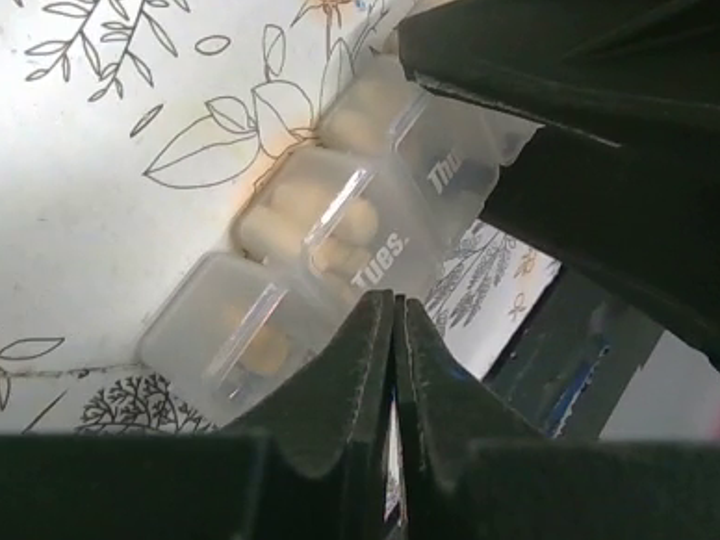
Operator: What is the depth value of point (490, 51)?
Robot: Close to 13.6 centimeters.
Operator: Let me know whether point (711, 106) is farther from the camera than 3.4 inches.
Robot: Yes.
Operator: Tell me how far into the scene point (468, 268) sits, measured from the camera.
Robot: It's about 22.3 centimeters away.
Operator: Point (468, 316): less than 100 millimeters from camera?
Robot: No.
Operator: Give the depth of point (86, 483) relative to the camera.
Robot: Estimated at 3.4 centimeters.
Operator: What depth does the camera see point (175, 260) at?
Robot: About 14.0 centimeters from the camera.
